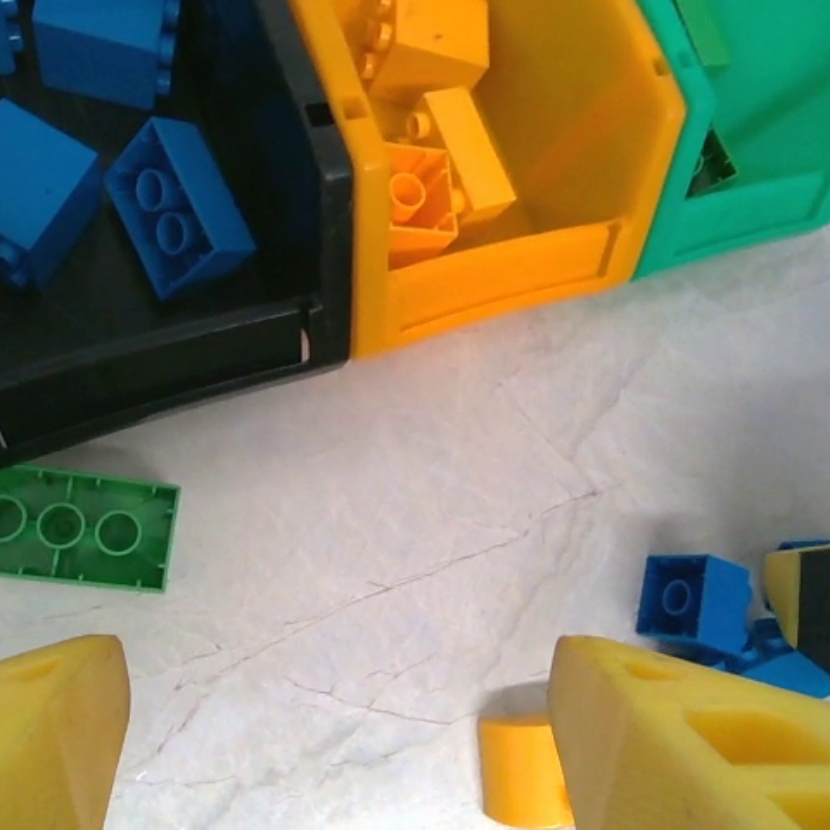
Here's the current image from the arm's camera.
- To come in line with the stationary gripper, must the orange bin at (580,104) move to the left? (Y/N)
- Y
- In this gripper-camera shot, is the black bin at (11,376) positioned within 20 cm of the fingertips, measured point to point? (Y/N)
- Y
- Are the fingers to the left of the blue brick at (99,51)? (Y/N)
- N
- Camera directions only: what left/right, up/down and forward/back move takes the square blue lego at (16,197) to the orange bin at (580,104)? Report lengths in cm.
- Right: 18.1 cm, then up: 5.0 cm, then forward: 5.0 cm
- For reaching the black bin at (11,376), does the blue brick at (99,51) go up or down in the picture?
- Down
